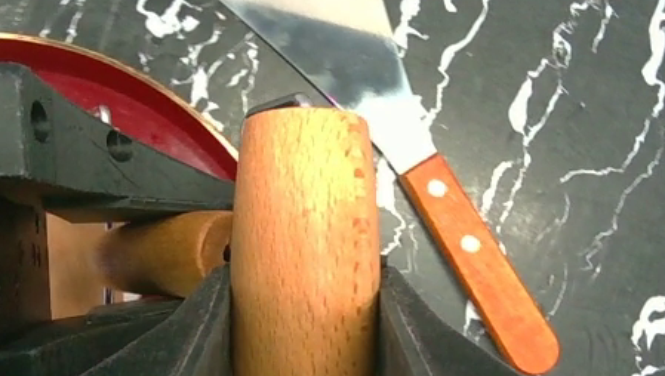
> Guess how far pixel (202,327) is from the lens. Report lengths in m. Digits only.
0.102
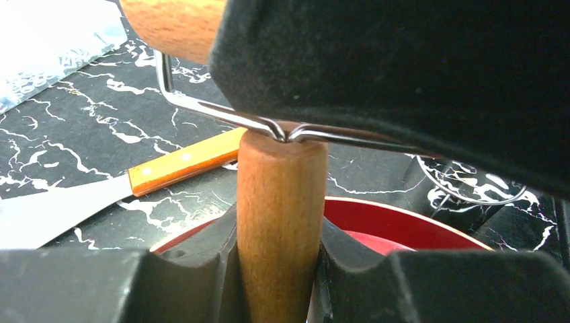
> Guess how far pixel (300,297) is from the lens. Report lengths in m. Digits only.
0.086
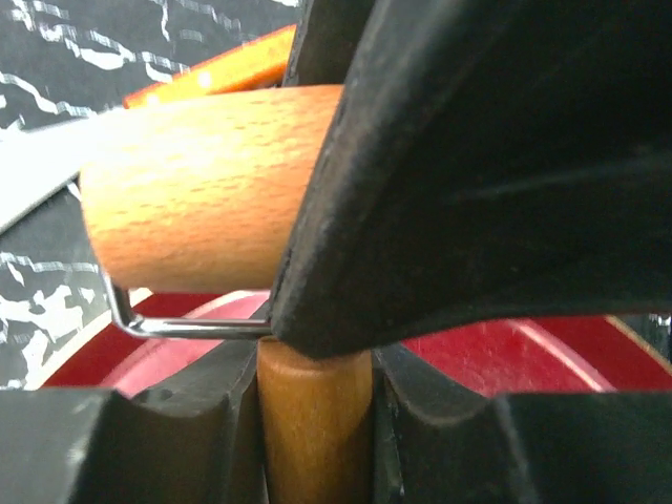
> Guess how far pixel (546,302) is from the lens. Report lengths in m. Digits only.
0.056
